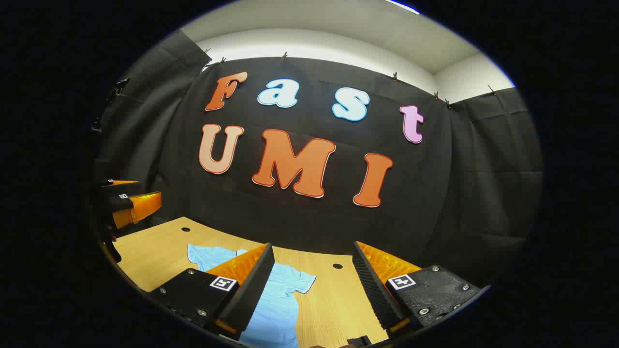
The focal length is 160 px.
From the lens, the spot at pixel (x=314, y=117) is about 71.4 cm away.
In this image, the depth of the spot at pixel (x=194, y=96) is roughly 63.1 cm.
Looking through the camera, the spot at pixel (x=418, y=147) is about 74.5 cm away.
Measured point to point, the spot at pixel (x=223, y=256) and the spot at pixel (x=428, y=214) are 113.5 cm apart.
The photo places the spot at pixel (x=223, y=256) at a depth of 50.2 cm.
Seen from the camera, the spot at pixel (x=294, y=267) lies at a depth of 57.5 cm.
